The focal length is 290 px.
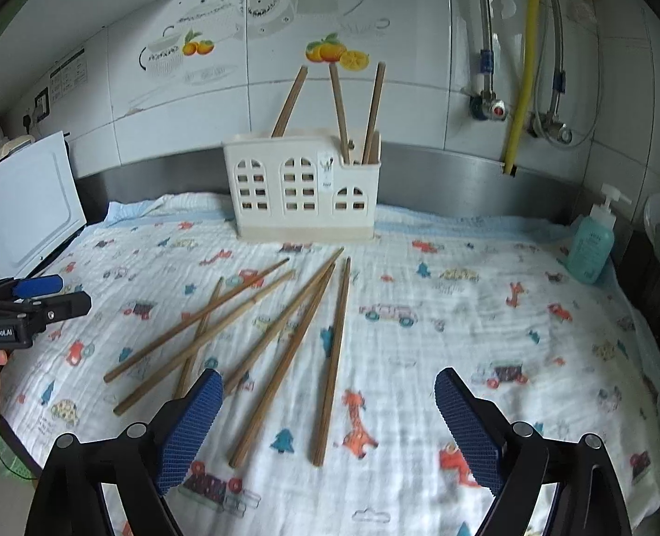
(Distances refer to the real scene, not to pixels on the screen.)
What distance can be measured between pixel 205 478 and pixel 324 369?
124 millimetres

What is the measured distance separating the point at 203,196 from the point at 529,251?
1.843 feet

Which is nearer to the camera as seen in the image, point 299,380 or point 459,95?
point 299,380

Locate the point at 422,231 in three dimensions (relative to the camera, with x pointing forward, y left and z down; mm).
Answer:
(411, -137, -55)

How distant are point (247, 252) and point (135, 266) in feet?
0.562

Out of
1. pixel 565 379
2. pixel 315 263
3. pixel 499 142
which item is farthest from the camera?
pixel 499 142

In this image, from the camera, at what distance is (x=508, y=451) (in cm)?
5.5

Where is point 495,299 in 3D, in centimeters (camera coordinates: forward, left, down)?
(28.3, -18.7, 3.2)

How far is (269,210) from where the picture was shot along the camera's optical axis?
14.17 inches

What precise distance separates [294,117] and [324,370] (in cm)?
40.2

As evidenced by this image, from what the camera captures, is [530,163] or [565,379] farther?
[530,163]

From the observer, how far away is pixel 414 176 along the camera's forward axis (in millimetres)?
443

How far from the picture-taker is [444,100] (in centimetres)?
38.5

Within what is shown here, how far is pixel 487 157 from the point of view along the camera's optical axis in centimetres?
42.6

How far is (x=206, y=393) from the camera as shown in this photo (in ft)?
0.290

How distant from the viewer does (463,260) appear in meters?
0.349

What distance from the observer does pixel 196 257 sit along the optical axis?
0.357 meters

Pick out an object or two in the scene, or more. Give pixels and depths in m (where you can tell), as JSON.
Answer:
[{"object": "cream utensil holder", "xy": [305, 186], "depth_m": 0.336}, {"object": "yellow hose", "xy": [528, 70]}, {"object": "teal soap bottle", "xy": [590, 242]}, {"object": "white board", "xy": [25, 209]}]
